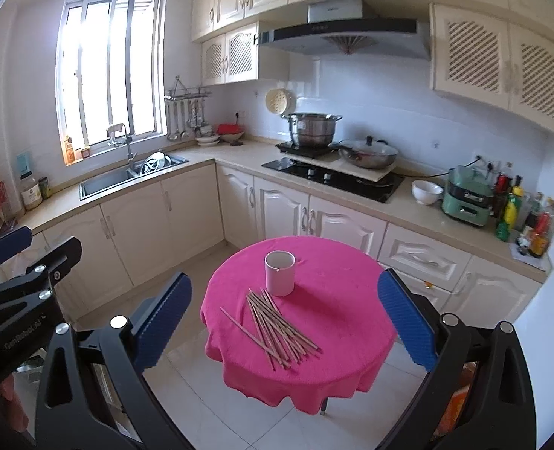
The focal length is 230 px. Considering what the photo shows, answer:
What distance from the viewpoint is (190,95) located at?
5.548 ft

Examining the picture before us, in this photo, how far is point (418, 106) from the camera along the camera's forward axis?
102.1 centimetres

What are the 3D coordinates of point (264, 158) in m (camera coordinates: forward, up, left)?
(1.506, 0.443, 0.082)

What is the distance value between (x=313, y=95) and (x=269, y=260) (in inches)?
52.51

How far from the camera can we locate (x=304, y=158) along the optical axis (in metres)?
1.222

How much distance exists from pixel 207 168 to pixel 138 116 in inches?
33.61

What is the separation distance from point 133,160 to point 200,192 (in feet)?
2.054

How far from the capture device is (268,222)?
1447 mm

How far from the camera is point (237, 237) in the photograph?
179.1cm

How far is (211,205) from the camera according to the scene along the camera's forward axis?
1.693 m

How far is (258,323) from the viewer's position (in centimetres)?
56.1

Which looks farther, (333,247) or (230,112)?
(230,112)

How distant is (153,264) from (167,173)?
2.121 feet

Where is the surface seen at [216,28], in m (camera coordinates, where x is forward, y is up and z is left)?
(1.205, 1.431, 0.469)

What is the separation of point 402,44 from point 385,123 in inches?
22.11

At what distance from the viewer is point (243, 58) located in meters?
1.328

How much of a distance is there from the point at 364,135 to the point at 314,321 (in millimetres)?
1226

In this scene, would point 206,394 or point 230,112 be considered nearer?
point 206,394

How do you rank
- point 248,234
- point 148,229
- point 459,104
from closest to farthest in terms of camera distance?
1. point 459,104
2. point 148,229
3. point 248,234

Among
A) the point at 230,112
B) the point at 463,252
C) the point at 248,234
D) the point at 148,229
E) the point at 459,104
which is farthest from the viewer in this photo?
the point at 230,112

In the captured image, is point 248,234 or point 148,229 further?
point 248,234

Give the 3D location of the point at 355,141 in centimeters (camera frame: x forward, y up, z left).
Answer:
(113.8, 44.2, -42.0)

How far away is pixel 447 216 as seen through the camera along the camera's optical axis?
83.8 cm
